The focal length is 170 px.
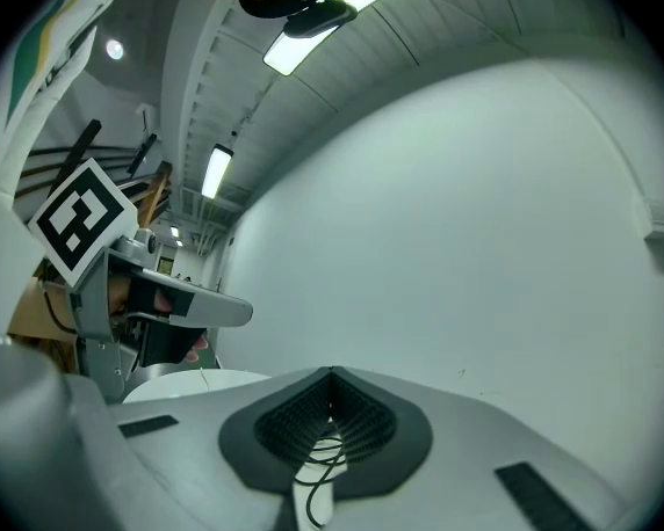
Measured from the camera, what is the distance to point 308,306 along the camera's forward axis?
2.527 feet

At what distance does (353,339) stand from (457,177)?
0.610 meters

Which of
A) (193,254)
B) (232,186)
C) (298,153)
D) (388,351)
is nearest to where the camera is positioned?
(388,351)

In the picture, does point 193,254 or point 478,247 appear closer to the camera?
point 478,247

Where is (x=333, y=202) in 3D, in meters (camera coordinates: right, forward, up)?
(0.009, 0.867, 0.322)

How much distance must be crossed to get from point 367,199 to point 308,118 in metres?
1.329

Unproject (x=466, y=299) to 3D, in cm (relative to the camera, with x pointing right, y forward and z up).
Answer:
(31.9, 35.4, -7.7)

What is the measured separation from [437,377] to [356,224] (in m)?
0.585

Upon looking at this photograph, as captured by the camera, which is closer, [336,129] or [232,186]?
[336,129]

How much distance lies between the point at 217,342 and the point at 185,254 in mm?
4070

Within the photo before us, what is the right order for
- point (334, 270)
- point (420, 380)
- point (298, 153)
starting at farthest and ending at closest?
point (298, 153) > point (334, 270) > point (420, 380)

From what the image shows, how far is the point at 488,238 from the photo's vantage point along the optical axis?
13.77 inches

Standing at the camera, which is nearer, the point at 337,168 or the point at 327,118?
the point at 337,168

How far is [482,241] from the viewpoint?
1.175 ft

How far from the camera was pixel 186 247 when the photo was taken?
172.44 inches

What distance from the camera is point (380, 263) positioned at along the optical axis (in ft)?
1.858

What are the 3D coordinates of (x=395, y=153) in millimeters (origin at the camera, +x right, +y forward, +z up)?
(268, 658, 478)

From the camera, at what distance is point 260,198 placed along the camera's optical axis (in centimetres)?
207.7

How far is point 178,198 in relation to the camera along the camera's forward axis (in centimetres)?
257.5

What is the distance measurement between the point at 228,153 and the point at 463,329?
2.132m

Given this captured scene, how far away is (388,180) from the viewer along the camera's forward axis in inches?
25.44

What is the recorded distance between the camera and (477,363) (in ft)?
0.944

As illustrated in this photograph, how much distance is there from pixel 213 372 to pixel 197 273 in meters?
5.482
